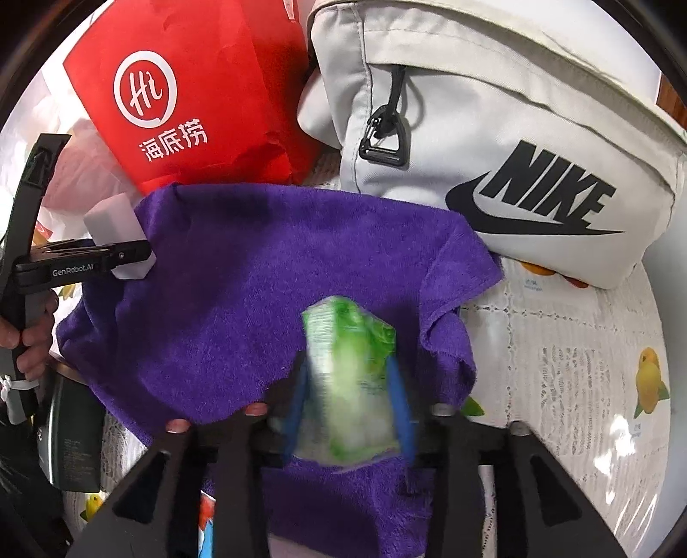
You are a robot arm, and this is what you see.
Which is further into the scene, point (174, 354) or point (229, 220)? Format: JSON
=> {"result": "point (229, 220)"}
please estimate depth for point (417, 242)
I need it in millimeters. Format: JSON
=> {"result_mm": 169}
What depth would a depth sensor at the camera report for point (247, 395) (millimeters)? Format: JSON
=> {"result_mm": 147}
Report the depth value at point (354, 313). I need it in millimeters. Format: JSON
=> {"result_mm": 118}
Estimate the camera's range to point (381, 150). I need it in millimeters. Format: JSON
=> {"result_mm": 146}
